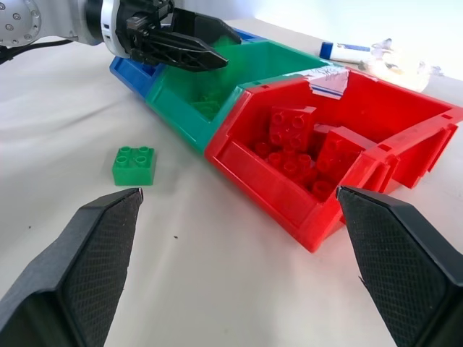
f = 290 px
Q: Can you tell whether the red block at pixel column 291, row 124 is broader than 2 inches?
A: No.
